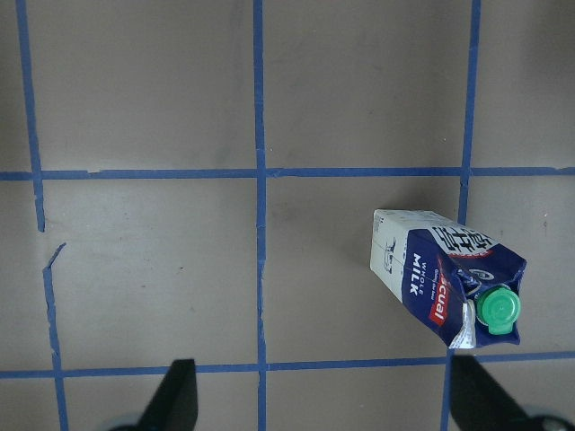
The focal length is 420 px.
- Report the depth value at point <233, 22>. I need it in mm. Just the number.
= 442
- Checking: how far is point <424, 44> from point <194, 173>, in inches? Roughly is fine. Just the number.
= 12
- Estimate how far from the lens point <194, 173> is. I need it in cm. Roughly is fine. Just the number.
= 47
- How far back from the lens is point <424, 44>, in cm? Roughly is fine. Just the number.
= 46
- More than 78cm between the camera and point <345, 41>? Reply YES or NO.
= NO
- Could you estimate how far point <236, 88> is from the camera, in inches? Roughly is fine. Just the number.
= 18
